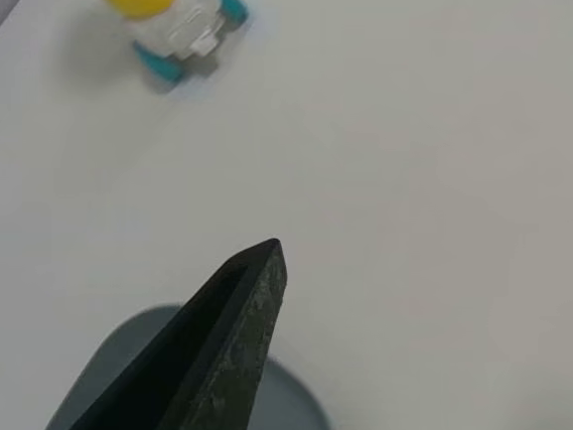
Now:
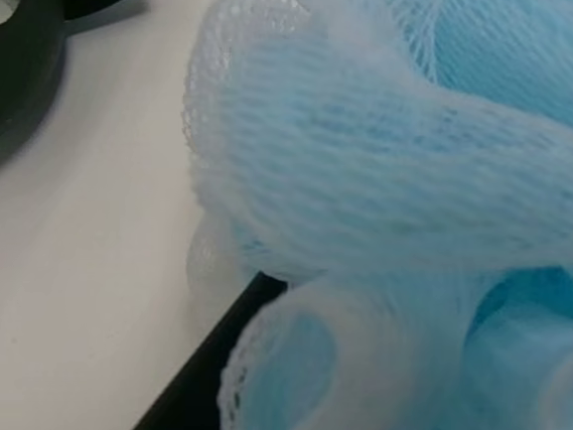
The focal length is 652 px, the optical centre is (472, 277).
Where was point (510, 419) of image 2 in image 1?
out of view
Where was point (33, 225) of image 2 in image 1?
out of view
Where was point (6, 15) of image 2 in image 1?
out of view
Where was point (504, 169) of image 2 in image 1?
out of view
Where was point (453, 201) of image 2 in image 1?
out of view
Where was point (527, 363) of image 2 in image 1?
out of view
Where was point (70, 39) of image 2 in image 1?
out of view
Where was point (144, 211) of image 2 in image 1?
out of view
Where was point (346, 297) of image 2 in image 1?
out of view
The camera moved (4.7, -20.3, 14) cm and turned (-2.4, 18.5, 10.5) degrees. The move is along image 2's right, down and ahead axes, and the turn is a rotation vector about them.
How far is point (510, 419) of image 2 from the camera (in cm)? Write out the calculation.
Same point in image 1: out of view, so can't triangulate
Depth ≈ 6.4 cm
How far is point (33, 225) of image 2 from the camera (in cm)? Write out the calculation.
Same point in image 1: out of view, so can't triangulate
Depth ≈ 15.6 cm
